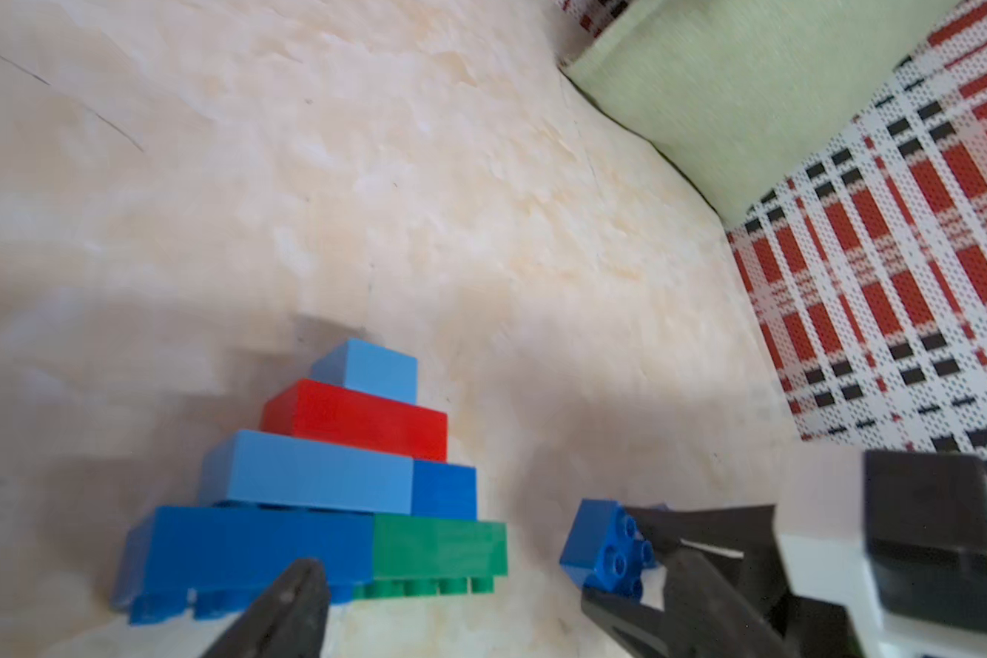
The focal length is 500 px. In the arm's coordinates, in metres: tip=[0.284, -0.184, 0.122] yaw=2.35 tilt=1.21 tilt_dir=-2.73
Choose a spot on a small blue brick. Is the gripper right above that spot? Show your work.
Small blue brick: pixel (605, 552)
Going straight down, the gripper lands at: (258, 614)
Gap right in the image ≈ 0.123 m
Gap up in the image ≈ 0.025 m
Image right, in the arm's axes = (cos(yaw), sin(yaw)) = (cos(2.35), sin(2.35)) = (-0.703, 0.711)
Image up, in the arm's axes = (-sin(yaw), cos(yaw)) = (-0.711, -0.703)
Move = gap right × image right + gap up × image up = 0.123 × (-0.703, 0.711) + 0.025 × (-0.711, -0.703) = (-0.104, 0.070) m
Goal = tip + move = (0.284, -0.184) + (-0.104, 0.070) = (0.180, -0.114) m
Distance to move = √((-0.104)² + 0.070²) = 0.125 m
Lined up (within 0.02 m)? 0.125 ≥ 0.02, so no
